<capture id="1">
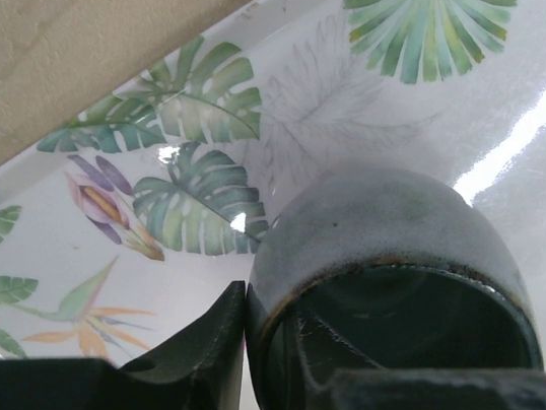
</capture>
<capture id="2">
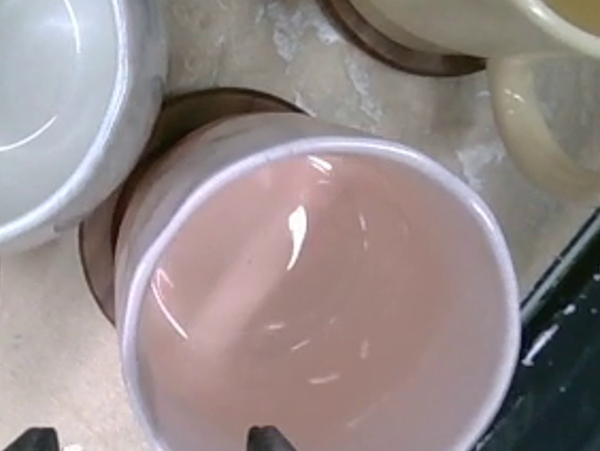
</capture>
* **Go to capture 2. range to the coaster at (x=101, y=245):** 250 millimeters
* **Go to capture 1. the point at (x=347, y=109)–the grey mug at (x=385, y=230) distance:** 88 millimeters
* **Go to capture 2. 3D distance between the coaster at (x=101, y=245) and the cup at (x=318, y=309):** 70 millimeters
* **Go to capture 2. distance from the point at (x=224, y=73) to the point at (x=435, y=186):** 99 millimeters
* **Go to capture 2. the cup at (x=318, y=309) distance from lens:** 257 millimeters
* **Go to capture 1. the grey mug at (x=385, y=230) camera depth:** 98 millimeters
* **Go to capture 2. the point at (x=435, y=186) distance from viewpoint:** 180 millimeters
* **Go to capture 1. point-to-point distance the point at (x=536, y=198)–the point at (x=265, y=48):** 142 millimeters
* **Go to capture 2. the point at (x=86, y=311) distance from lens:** 259 millimeters
